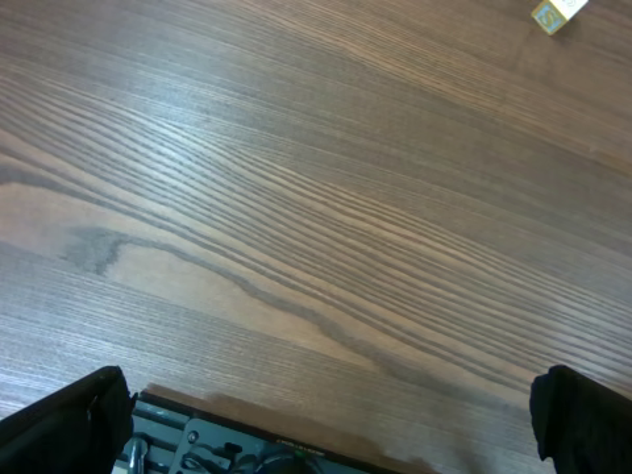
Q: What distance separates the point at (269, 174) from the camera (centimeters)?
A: 40
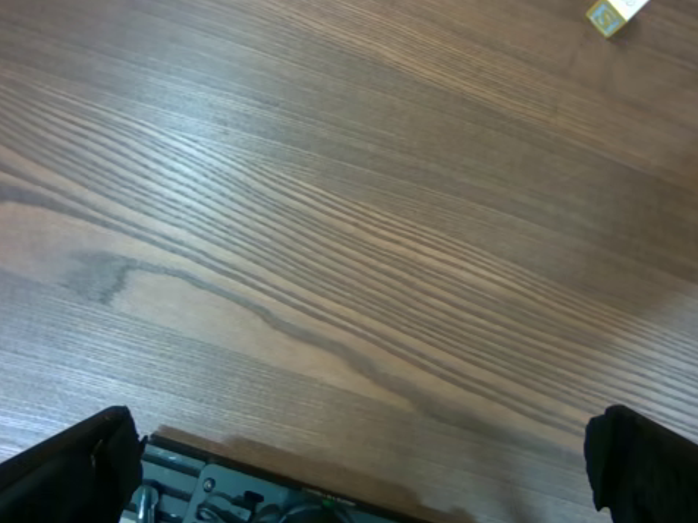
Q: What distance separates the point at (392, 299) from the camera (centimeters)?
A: 40
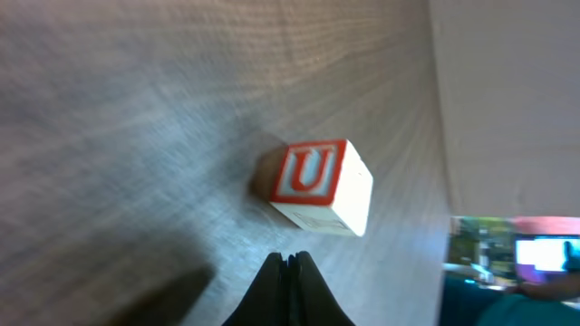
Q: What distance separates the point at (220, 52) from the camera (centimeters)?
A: 10
